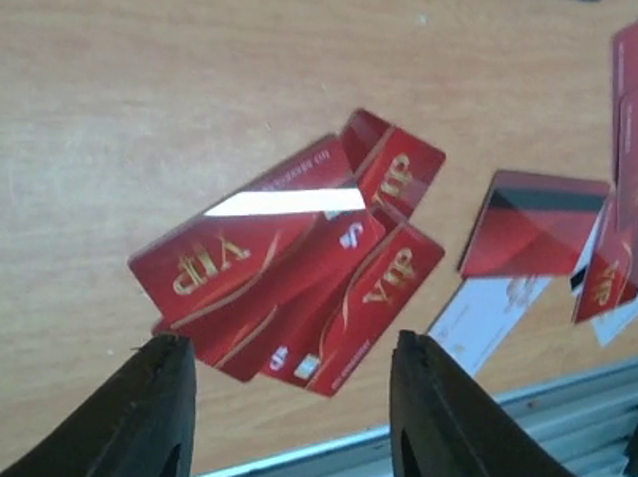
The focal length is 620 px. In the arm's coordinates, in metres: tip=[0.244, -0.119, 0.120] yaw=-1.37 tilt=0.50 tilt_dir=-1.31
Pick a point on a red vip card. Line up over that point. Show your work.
Red vip card: pixel (538, 219)
Where the gripper would land: (115, 122)
Error right in the picture: about 0.192 m
Error up in the picture: about -0.084 m
Picture right, in the arm's axes = (cos(yaw), sin(yaw)) = (cos(-1.37), sin(-1.37)) = (0.199, -0.980)
Picture up, in the arm's axes = (-sin(yaw), cos(yaw)) = (0.980, 0.199)
Move = error right * picture right + error up * picture up = 0.192 * (0.199, -0.980) + (-0.084) * (0.980, 0.199) = (-0.044, -0.205) m
Target = tip + move = (0.244, -0.119) + (-0.044, -0.205) = (0.200, -0.324) m
Distance to move = sqrt((-0.044)^2 + (-0.205)^2) = 0.210 m
Lined up already (within 0.02 m)? 0.210 >= 0.02, so no
